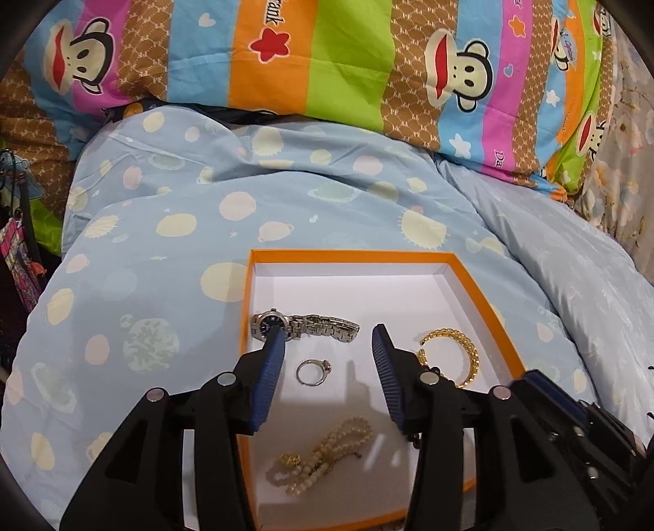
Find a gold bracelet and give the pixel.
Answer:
(462, 350)

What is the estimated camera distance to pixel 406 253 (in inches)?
9.24

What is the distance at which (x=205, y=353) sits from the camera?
15.7 cm

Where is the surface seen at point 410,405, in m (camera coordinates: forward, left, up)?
(0.069, -0.027, -0.045)

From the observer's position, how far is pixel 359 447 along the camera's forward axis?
0.412ft

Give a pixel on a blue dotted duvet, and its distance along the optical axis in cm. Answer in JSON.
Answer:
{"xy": [162, 286], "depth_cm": 19.2}

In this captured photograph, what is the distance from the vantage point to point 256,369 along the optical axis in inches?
3.34

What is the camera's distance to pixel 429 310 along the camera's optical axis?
21.9 cm

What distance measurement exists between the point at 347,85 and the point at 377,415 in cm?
47.4

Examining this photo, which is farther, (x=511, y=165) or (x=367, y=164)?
(x=511, y=165)

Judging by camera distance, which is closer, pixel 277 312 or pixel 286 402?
pixel 286 402

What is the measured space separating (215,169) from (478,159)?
0.56 m

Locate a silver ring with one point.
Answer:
[313, 372]

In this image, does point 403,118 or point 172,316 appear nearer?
point 172,316

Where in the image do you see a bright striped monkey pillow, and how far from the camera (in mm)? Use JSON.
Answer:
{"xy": [327, 61], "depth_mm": 330}

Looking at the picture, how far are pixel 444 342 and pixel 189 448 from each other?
0.21 meters

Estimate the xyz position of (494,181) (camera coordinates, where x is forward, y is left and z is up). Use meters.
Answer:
(0.514, -0.428, 0.215)

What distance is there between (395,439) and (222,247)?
0.23 m

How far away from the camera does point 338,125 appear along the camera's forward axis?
0.40 meters

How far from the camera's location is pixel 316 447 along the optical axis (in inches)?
4.56

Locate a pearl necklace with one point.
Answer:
(327, 453)

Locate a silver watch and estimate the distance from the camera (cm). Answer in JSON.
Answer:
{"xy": [311, 324], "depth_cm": 18.5}

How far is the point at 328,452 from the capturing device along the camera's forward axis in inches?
4.47
